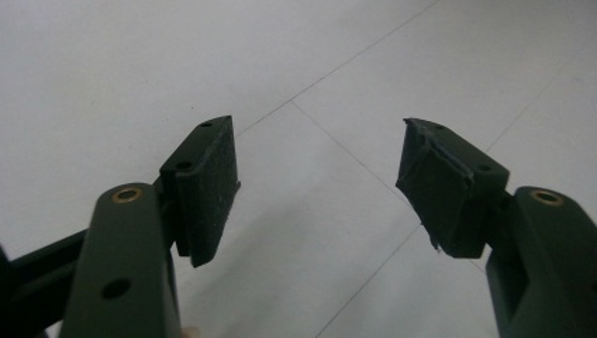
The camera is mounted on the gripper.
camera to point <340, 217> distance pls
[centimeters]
It's roughly 13.8 centimeters from the lens.

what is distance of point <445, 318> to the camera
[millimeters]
It's roughly 120 millimeters from the lens.

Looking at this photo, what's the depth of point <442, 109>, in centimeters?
The camera is 17.1 centimeters from point <442, 109>.

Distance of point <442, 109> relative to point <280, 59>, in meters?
~0.098 meters

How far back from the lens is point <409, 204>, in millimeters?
Approximately 142 millimeters.

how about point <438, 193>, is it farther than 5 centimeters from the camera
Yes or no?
Yes.

